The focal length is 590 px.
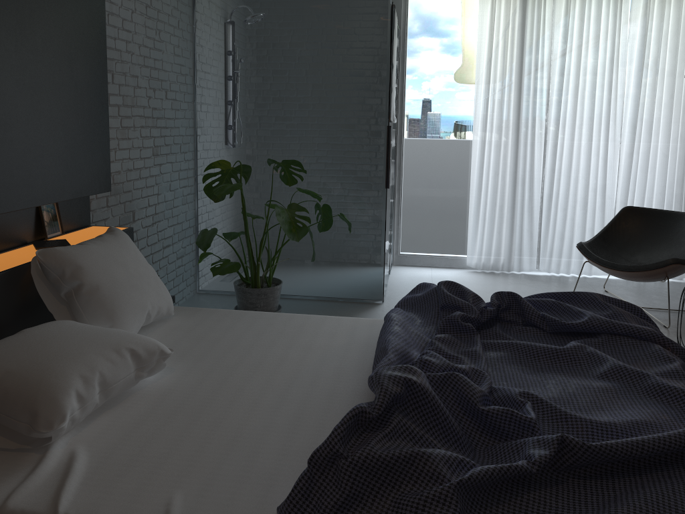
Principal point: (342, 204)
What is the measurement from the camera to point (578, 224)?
5122 millimetres

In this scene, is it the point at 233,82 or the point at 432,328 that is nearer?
the point at 432,328

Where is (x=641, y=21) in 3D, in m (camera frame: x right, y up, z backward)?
(2.45, 1.49, -4.84)

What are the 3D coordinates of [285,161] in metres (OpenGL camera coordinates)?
(-0.36, 0.27, -3.70)

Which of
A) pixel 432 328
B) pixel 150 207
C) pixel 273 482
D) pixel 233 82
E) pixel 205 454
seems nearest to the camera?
pixel 273 482

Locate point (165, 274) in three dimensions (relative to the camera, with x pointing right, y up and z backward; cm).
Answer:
(-116, -46, -388)

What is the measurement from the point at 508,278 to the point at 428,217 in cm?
88

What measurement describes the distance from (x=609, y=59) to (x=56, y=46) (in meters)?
4.25

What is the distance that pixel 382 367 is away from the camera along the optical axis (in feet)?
4.98

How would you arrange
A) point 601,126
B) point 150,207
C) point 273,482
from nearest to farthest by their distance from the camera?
point 273,482
point 150,207
point 601,126

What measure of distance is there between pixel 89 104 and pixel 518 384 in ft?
6.80

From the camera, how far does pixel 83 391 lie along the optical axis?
5.20 feet

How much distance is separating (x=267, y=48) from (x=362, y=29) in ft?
2.22

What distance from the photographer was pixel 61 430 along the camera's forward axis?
1486 mm

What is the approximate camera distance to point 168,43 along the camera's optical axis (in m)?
3.79

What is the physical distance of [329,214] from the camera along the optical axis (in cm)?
388

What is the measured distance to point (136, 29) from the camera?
337 cm

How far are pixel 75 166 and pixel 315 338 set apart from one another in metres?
1.25

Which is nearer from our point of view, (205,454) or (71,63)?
(205,454)

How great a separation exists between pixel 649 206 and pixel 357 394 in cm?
410

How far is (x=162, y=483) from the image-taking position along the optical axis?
1368mm

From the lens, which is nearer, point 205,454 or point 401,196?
point 205,454

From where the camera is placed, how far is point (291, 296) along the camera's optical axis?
435 centimetres
